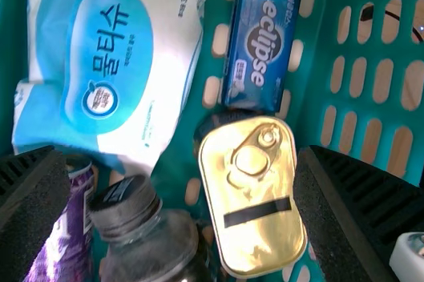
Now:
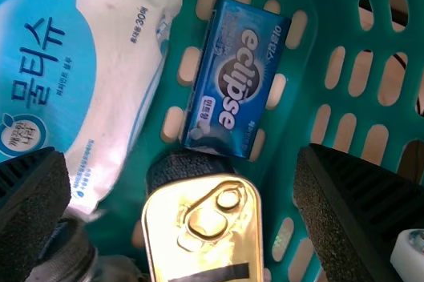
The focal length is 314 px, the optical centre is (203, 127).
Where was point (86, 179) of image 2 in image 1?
[150, 133]
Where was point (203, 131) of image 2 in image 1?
[239, 89]
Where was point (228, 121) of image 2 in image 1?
[258, 79]
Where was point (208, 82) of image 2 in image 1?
[239, 47]
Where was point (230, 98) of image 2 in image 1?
[258, 60]
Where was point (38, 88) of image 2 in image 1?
[110, 61]
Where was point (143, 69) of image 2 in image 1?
[188, 38]
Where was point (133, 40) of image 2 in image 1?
[180, 15]
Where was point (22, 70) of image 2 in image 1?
[99, 47]
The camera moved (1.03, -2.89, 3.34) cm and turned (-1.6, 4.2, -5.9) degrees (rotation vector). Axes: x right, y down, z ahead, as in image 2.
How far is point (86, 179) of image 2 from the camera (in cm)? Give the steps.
Match in image 1: (150, 133)
Lens distortion: small
Without the rotation = (150, 133) rotated by (1.6, -4.2, 5.9) degrees = (126, 118)
Shift in y = 118 - 179 = -61 px
Pixels from centre = 118 - 127 = -9 px
Depth = (focal length * move down - pixels from centre * move ahead) / shift = (314 * (-2.89) - (-9) * 3.34) / (-61) = (-907.46 - (-30.06)) / (-61) = -877.4 / (-61) = 14.4 cm
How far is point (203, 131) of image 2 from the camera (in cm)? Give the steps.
Match in image 1: (239, 89)
Lens distortion: small
Without the rotation = (239, 89) rotated by (1.6, -4.2, 5.9) degrees = (220, 83)
Shift in y = 83 - 131 = -48 px
Pixels from centre = 83 - 127 = -44 px
Depth = (focal length * move down - pixels from centre * move ahead) / shift = (314 * (-2.89) - (-44) * 3.34) / (-48) = (-907.46 - (-146.96)) / (-48) = -760.5 / (-48) = 15.8 cm
